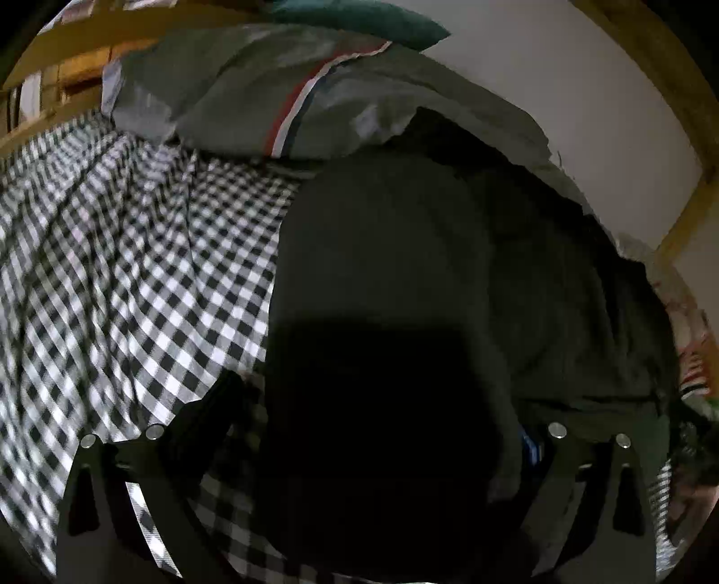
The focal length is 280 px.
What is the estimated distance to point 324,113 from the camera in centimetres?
22.2

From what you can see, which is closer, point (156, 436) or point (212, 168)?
point (156, 436)

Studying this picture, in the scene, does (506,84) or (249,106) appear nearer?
(249,106)

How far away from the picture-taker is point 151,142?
210 millimetres

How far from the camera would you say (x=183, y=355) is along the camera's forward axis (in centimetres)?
12.3

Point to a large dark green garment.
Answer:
(449,269)

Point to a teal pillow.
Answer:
(359,22)

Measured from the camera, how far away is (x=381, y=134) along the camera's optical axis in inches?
9.21

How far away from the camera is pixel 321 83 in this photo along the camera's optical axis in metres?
0.23

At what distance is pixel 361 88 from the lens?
0.759ft

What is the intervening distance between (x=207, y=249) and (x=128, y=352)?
9.5 cm

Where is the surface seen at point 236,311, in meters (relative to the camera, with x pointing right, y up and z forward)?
(-0.073, -0.008, 0.155)

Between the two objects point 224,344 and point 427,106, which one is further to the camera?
point 427,106

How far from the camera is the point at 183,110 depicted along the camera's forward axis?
20.0 cm

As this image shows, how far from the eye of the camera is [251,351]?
0.14 m

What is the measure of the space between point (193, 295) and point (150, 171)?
167 mm

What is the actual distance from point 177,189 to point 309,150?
133 millimetres

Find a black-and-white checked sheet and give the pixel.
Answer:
(112, 269)

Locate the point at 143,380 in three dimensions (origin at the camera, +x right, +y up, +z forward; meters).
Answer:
(-0.107, -0.042, 0.103)

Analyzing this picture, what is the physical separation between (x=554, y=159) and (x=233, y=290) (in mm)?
888
